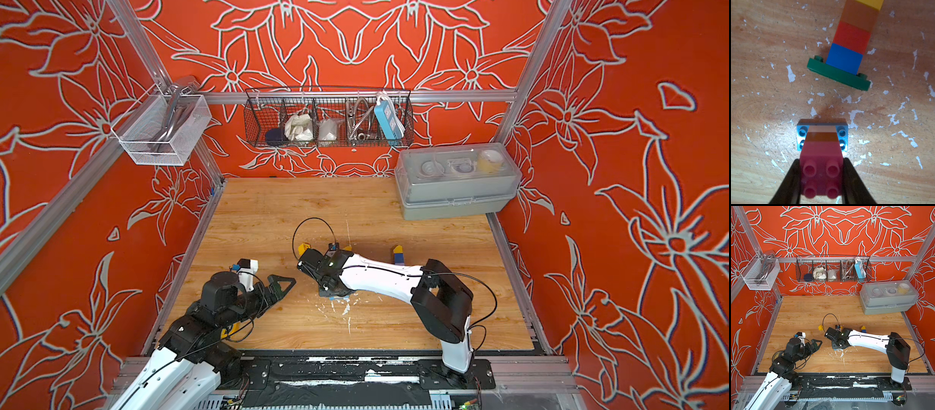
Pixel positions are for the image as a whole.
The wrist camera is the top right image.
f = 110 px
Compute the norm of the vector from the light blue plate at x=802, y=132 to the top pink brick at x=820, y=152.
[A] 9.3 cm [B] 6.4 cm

B

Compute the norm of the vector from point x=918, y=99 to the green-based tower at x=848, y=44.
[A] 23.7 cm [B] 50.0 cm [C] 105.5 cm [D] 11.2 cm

D

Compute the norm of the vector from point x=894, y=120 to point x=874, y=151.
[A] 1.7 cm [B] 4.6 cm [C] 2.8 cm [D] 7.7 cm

B

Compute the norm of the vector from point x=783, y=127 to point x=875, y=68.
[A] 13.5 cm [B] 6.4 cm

A

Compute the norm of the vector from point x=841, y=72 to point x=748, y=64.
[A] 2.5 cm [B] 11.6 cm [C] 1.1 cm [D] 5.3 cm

B

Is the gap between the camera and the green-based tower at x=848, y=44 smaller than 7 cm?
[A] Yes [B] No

B

